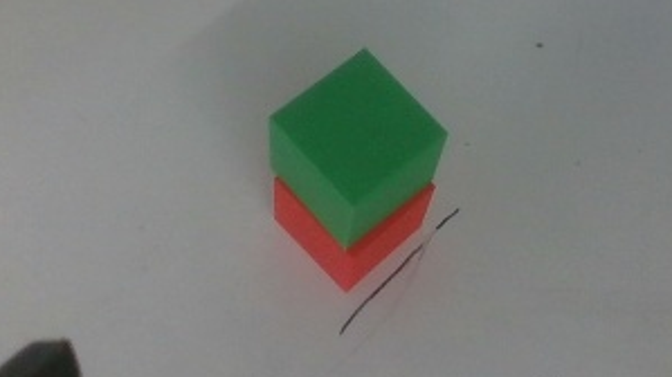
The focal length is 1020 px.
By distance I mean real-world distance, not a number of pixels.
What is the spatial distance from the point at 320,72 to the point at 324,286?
4.70 inches

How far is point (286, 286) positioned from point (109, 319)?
0.083 m

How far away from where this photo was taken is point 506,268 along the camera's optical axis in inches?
19.30

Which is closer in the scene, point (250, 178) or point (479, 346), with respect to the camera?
point (479, 346)

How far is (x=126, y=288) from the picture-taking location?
48.2 centimetres

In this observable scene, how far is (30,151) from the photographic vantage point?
0.511 m

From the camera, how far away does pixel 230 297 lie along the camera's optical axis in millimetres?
481

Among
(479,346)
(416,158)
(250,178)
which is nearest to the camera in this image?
(416,158)

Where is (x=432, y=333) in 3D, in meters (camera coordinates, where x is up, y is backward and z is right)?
(-0.067, -0.475, 0.045)

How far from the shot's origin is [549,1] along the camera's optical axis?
1.831ft

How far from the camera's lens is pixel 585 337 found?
1.563 feet

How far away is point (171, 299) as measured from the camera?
1.573ft

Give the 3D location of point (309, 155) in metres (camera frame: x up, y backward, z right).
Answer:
(0.012, -0.373, -0.010)

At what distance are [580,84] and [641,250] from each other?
0.097 m

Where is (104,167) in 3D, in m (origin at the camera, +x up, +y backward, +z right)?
(0.011, -0.508, -0.114)

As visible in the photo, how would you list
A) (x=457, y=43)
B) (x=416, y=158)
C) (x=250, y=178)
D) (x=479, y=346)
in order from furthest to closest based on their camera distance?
(x=457, y=43)
(x=250, y=178)
(x=479, y=346)
(x=416, y=158)

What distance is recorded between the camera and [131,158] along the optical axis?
0.511m

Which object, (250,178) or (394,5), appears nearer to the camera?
(250,178)

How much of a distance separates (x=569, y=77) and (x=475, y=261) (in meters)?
0.120

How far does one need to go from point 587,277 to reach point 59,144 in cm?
26.8

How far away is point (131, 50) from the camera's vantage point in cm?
53.9

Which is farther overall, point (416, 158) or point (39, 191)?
point (39, 191)

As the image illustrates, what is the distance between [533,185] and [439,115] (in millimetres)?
61
